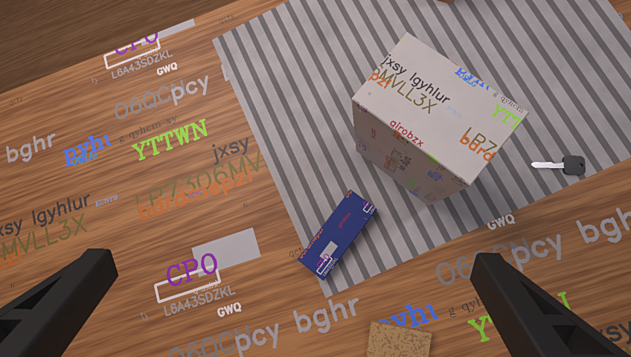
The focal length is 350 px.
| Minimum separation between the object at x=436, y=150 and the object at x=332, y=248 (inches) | 1.4in |
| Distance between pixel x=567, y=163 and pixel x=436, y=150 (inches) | 8.5in |
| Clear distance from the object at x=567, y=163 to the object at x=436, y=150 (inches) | 2.6in |
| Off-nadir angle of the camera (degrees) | 12° |
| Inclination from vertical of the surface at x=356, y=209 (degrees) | 90° |
